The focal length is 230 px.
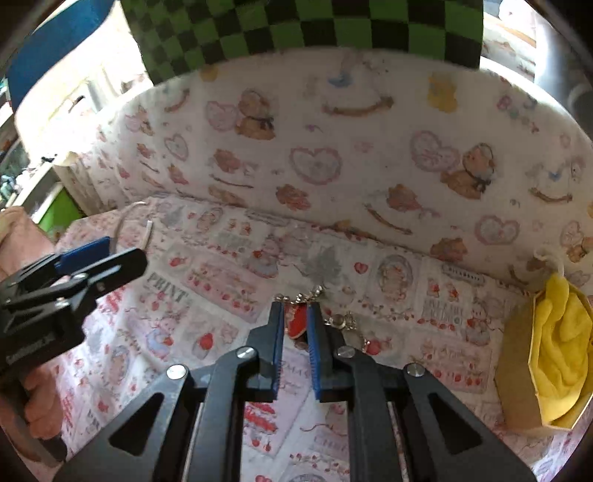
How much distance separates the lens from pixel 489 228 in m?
0.108

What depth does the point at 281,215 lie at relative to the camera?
0.198 metres

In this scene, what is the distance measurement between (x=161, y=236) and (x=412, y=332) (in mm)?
242

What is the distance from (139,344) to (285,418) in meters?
0.128

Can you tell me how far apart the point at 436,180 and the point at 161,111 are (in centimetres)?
21.0

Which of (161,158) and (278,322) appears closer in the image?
(278,322)

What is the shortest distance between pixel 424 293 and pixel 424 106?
4.79 inches

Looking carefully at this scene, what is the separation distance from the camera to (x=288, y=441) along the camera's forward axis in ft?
0.326

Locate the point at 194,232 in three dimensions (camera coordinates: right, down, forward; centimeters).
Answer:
(-9.7, -1.7, 20.3)

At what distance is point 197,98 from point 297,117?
0.247 ft

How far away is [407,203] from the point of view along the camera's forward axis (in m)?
0.131

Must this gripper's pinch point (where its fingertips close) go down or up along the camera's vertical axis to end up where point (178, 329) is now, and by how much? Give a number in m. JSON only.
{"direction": "down", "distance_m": 0.022}

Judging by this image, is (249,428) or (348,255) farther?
(348,255)

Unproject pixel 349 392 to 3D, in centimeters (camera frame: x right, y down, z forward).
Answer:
(1.8, 4.7, 6.4)

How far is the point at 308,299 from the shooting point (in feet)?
0.489

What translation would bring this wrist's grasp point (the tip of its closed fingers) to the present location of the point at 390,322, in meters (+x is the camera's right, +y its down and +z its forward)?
(0.061, 0.011, 0.006)

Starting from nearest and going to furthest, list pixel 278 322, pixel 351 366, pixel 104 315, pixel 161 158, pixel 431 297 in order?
pixel 351 366 → pixel 278 322 → pixel 431 297 → pixel 104 315 → pixel 161 158

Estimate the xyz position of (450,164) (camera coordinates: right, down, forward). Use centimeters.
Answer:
(8.3, -4.6, 9.4)

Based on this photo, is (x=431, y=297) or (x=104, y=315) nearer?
(x=431, y=297)

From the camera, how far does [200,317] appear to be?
151 millimetres

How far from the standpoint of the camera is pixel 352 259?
0.166 metres

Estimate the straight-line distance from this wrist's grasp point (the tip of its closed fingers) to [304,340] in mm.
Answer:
23

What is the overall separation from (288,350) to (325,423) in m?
0.053

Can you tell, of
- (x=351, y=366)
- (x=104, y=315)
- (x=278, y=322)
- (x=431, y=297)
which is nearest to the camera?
(x=351, y=366)

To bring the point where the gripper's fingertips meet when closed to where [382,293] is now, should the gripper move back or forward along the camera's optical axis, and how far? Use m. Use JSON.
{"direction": "forward", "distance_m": 0.018}

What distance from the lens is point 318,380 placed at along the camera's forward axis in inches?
2.71

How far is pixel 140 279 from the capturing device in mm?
178
